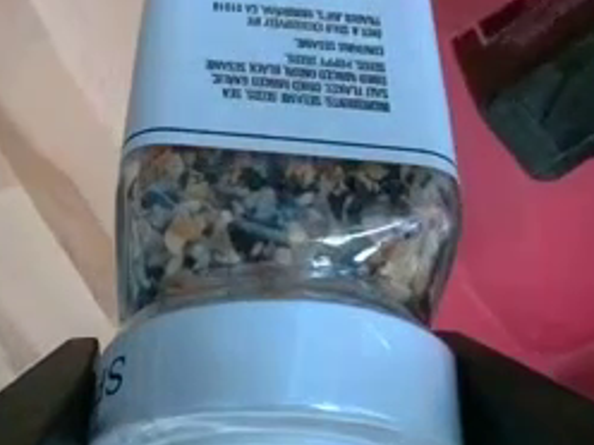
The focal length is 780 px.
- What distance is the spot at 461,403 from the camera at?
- about 10.0 centimeters
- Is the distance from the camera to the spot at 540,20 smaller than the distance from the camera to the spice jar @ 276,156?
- no
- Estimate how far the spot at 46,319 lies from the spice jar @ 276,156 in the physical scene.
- about 27.7 centimeters
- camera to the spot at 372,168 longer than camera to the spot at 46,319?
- no
